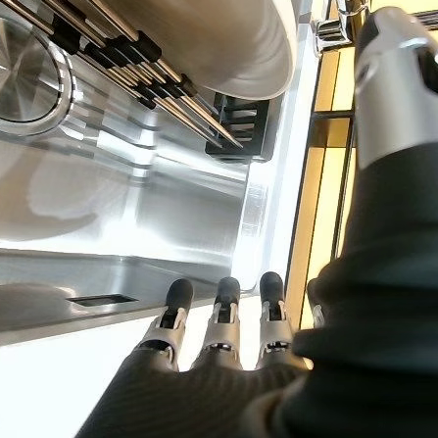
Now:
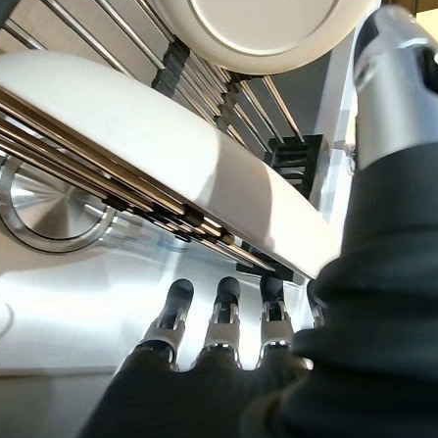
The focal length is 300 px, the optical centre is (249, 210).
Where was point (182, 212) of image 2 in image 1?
[137, 38]
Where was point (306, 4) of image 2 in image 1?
out of view
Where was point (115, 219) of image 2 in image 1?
[73, 104]
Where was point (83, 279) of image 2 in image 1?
[52, 168]
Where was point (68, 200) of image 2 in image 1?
[16, 77]
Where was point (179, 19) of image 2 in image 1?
out of view
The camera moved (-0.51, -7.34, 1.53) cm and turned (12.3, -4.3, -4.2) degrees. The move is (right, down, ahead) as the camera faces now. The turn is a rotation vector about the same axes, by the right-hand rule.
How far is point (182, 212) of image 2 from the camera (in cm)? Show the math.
In image 1: (137, 38)
Lens distortion: small
With the camera's turn undone = (137, 38) rotated by (-12.3, 4.3, 4.2) degrees = (180, 112)
Disparity in y = 112 − 212 = -100 px
Pixels from centre = 112 − 210 = -98 px
Depth = (focal length × move down − pixels from centre × move ahead) / disparity = (300 × (-7.34) − (-98) × 1.53) / (-100) = (-2202 − (-149.94)) / (-100) = -2052.06 / (-100) = 20.5 cm
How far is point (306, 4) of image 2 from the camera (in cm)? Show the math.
In image 1: out of view, so can't triangulate
Depth by eye ≈ 26.0 cm
